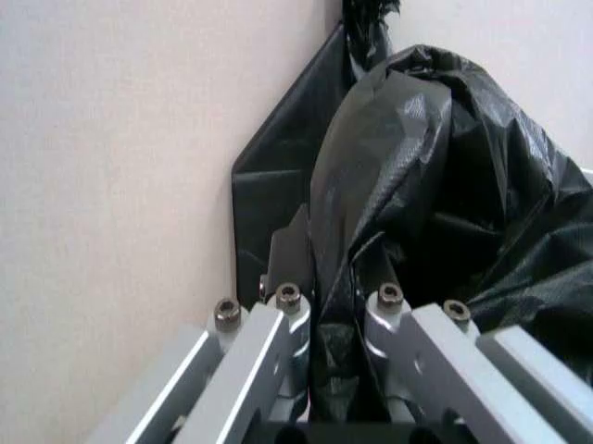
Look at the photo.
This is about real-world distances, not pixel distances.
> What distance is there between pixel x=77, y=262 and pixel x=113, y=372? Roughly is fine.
9 cm
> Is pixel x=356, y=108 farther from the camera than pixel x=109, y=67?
no
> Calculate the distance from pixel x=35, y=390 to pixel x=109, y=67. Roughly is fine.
22 cm
